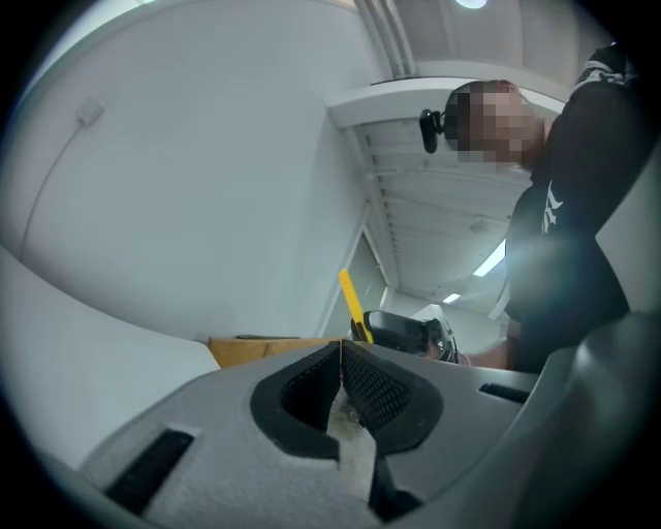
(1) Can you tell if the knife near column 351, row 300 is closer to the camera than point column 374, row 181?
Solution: Yes
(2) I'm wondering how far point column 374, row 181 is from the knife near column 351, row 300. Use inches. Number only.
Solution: 71.2
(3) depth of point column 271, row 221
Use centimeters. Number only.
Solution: 85.0
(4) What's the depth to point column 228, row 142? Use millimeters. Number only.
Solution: 535
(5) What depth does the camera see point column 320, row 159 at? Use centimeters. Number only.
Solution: 104.1
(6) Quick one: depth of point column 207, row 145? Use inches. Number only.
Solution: 18.3
